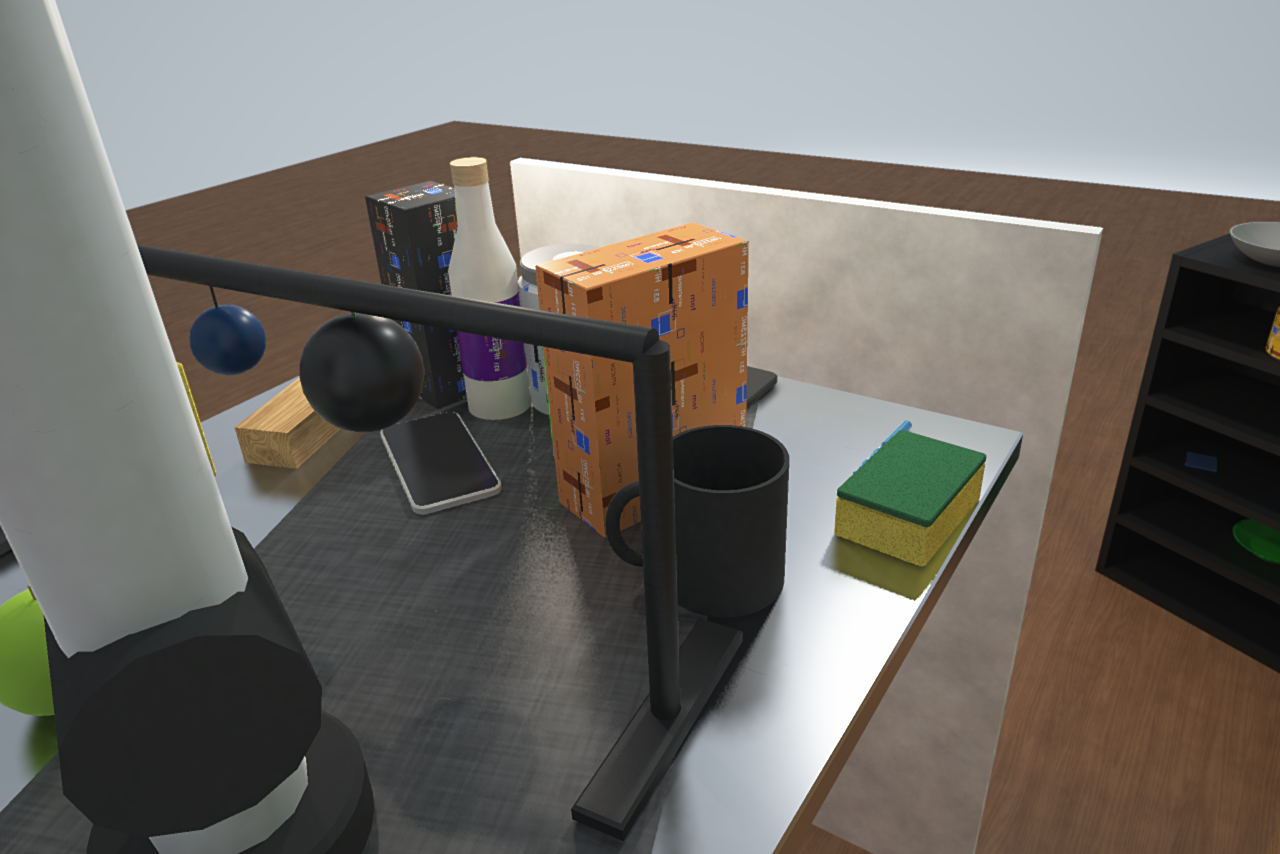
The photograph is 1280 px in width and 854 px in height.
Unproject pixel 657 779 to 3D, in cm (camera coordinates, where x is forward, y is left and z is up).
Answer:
(49.2, -0.9, -18.7)

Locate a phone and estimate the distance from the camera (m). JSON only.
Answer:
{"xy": [439, 463], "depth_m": 0.783}

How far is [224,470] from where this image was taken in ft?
2.648

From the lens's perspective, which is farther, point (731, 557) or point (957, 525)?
point (957, 525)

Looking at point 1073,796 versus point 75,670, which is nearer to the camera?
point 75,670

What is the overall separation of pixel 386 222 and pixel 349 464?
0.714 feet

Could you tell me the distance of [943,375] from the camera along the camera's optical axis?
97.9 centimetres

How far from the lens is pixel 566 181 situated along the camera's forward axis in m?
1.146

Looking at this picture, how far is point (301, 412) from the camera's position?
819mm

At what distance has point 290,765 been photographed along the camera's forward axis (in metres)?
0.406

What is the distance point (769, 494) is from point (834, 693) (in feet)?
0.407

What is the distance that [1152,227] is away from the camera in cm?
382.5

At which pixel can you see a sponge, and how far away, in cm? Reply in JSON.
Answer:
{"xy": [909, 496], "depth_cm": 65.5}

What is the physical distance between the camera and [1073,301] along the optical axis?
87.3cm

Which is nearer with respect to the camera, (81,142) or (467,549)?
(81,142)

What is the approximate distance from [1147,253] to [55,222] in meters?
3.944

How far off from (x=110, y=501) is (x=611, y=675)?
0.316 metres

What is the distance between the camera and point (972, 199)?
14.070 ft

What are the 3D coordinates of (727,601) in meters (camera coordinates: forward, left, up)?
(0.603, -0.057, -0.114)
